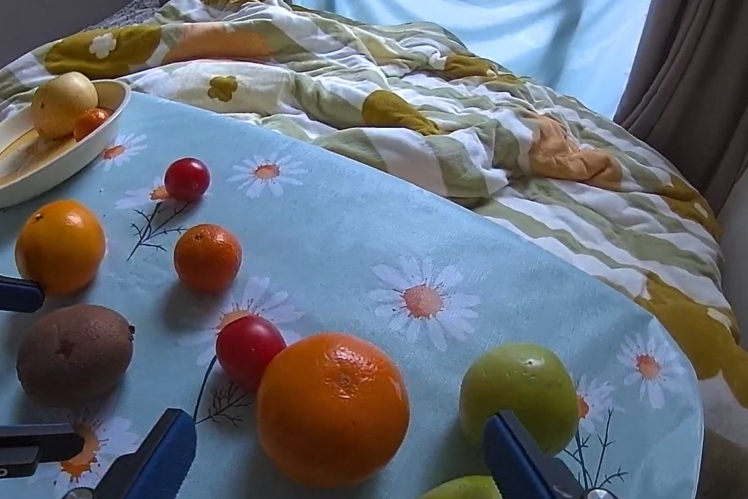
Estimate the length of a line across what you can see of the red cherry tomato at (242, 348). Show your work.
Actual size: about 3.0 cm
Opposite edges: (226, 374), (264, 317)
Size in pixels = sqrt((264 - 226)^2 + (374 - 317)^2) = 69 px
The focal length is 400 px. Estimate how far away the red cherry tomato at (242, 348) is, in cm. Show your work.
Distance from the camera = focal length * actual size / size in pixels = 400 * 3.0 / 69 = 17.4 cm
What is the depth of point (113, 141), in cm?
30.4
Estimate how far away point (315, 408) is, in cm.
12.8
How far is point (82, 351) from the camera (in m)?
0.148
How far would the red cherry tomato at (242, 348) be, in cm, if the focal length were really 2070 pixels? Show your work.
Distance from the camera = focal length * actual size / size in pixels = 2070 * 3.0 / 69 = 90.0 cm
